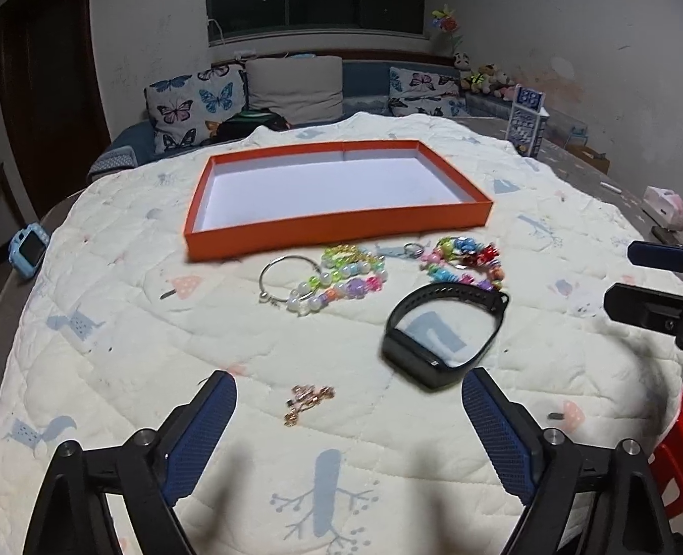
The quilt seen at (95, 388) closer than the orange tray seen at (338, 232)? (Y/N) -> Y
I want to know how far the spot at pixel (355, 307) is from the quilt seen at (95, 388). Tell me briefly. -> Roughly 207 mm in a straight line.
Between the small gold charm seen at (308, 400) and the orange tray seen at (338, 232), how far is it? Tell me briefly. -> Approximately 150 mm.
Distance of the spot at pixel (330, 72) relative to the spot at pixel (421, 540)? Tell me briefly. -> roughly 2118 mm
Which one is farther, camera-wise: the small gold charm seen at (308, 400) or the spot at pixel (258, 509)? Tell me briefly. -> I'd go with the small gold charm seen at (308, 400).
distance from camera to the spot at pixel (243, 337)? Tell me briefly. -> Maybe 200 mm.
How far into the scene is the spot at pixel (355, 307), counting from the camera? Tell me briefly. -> I'd estimate 221 mm.
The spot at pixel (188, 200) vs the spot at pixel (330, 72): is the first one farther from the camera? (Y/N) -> N
